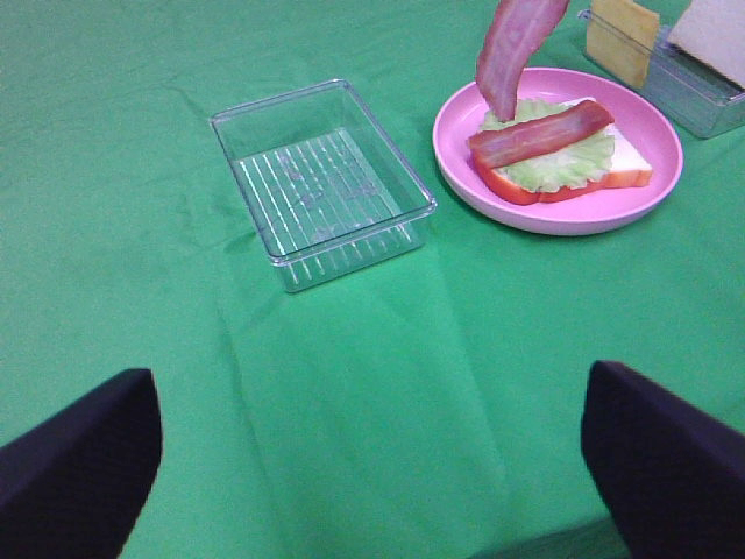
how far forward along the gripper's pointing direction is the plate near (603, 210) relative to the finger tips
I need it in inches. Number only.
Answer: 14.0
Where's the plate near (603, 210) relative to the claw, left or right?
Answer: right
